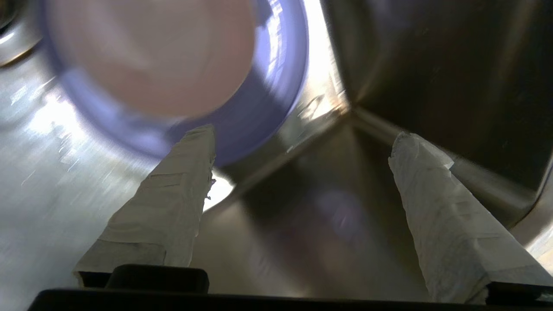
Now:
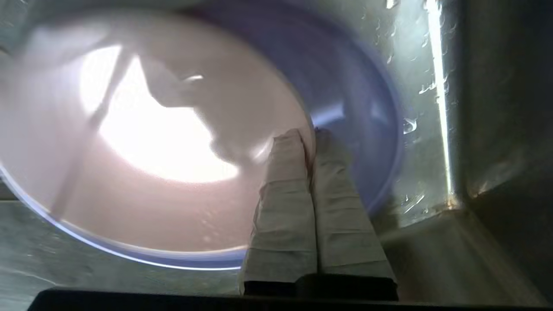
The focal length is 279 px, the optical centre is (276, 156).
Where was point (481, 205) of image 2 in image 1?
[353, 97]
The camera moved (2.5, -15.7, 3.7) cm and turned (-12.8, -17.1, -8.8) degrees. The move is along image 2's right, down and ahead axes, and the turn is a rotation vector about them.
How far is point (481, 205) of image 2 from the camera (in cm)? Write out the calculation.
Match in image 1: (353, 97)
Lens distortion: small
Without the rotation = (353, 97) rotated by (12.8, 17.1, 8.8) degrees = (481, 35)
Shift in y = 35 - 205 = -170 px
Pixels from centre = 35 - 156 = -121 px
Depth = (focal length * move down - pixels from centre * move ahead) / shift = (279 * (-15.7) - (-121) * 3.7) / (-170) = (-4380.3 - (-447.7)) / (-170) = -3932.6 / (-170) = 23.1 cm
